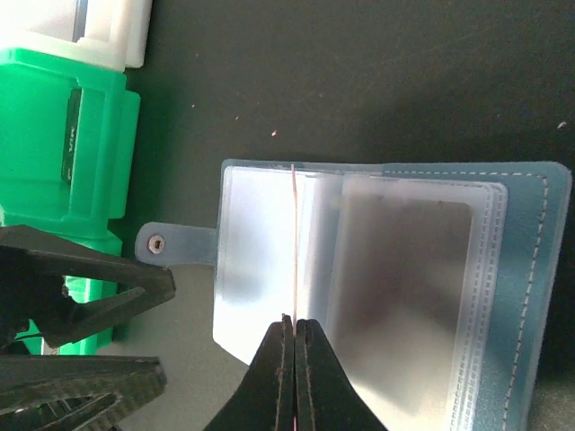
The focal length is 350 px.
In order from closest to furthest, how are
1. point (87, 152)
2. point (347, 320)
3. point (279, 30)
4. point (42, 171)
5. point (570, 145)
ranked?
point (570, 145)
point (347, 320)
point (279, 30)
point (87, 152)
point (42, 171)

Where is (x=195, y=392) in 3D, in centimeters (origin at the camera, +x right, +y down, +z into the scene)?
(-5.7, 11.4, 22.7)

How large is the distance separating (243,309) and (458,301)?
103mm

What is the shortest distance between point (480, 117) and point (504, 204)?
40 millimetres

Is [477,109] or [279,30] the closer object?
[477,109]

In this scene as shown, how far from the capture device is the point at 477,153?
0.376 feet

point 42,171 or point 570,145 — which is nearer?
point 570,145

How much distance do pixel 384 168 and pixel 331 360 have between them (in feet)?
0.290

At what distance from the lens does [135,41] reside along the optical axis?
0.254m

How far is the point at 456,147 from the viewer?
0.119 m

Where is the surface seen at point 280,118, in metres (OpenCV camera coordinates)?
(-0.002, -0.048, 0.174)

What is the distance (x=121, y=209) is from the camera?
28.4 centimetres

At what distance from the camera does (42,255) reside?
6.20 inches

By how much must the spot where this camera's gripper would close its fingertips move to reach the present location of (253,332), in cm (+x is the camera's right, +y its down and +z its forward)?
(-1.7, 2.1, 6.8)

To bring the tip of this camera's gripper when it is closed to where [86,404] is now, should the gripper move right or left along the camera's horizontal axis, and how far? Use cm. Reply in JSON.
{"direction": "left", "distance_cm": 7.5}

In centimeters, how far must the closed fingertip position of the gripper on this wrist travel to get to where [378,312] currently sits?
3.7

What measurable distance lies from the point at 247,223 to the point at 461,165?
9.4 cm

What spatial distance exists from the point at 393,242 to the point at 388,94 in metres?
0.060

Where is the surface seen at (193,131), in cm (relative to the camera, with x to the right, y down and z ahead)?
(-5.8, -5.5, 22.7)

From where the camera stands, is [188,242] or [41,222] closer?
[188,242]

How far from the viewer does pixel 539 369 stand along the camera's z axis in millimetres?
103

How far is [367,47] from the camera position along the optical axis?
0.464ft

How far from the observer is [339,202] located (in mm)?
131

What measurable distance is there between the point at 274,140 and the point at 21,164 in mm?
309

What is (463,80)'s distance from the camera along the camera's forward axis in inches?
4.61

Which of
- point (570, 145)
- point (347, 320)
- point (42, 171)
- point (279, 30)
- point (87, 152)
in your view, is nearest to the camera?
point (570, 145)

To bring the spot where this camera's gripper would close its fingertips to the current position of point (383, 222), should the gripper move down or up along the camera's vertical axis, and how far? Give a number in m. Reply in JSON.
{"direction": "up", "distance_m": 0.031}
